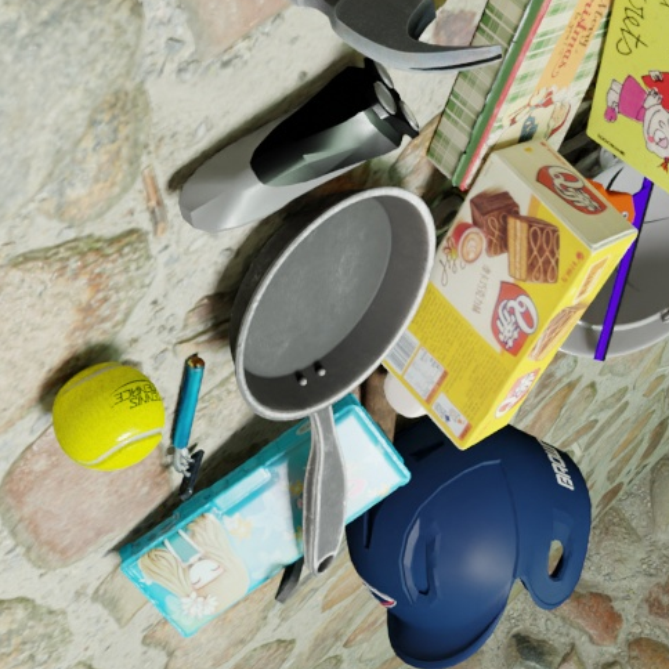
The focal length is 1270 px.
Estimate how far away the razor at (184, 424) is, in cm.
92.5
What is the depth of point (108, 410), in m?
0.74
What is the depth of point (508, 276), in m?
0.94
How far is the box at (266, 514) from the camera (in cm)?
106.9
